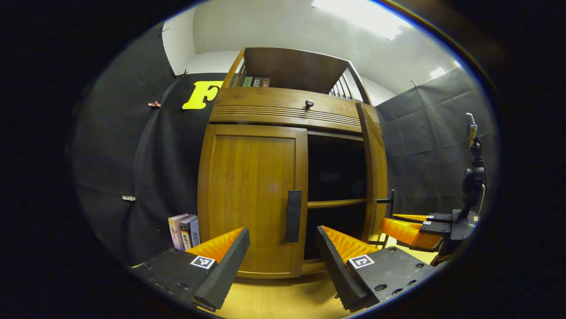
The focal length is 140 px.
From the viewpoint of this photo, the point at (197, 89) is 80.6 centimetres away.
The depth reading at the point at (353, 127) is 39.3 centimetres.
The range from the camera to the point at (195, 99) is 78.0 centimetres.
